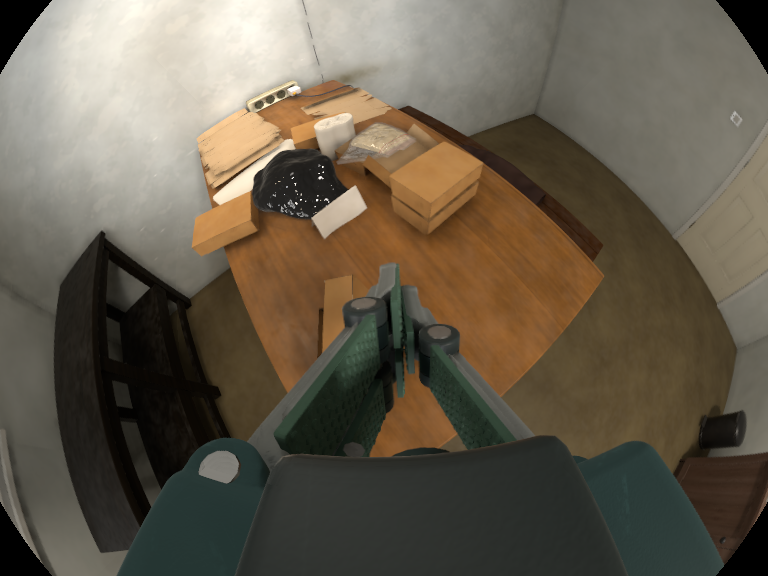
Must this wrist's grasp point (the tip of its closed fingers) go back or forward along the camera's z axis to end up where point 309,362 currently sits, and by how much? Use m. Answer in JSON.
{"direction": "forward", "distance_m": 0.231}

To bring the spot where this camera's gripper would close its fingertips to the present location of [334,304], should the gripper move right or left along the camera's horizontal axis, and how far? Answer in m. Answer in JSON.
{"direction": "left", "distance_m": 0.068}

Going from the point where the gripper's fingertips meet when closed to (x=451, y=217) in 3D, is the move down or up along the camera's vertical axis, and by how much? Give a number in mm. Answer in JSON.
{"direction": "up", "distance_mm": 159}

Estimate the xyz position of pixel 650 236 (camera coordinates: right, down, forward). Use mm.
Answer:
(2116, -409, 1309)

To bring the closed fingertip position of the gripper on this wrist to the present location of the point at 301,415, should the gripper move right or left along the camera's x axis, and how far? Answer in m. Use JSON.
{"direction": "left", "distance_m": 0.031}

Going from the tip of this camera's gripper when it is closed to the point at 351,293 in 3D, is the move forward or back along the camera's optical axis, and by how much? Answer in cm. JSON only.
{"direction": "forward", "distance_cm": 12.1}

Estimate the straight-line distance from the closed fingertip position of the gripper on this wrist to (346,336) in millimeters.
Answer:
85

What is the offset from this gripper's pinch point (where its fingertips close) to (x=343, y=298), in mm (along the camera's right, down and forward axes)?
(-57, -6, 122)

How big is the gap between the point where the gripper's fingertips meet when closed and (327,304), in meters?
0.148

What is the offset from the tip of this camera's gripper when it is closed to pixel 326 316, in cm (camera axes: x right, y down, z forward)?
(-7.7, 1.5, 12.0)

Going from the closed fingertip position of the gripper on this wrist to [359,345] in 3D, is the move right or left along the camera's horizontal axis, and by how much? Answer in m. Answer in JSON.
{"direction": "left", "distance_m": 0.020}

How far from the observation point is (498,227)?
0.490 metres

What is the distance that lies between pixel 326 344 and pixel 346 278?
79 millimetres

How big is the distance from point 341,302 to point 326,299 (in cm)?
2.1

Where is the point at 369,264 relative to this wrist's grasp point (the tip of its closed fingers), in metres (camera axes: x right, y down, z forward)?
(-0.037, -0.060, 0.298)

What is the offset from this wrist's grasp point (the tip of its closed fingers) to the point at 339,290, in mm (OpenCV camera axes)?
(-63, -15, 128)

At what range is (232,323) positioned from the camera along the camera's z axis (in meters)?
1.251

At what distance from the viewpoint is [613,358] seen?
1013mm

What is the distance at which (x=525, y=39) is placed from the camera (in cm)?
112.4
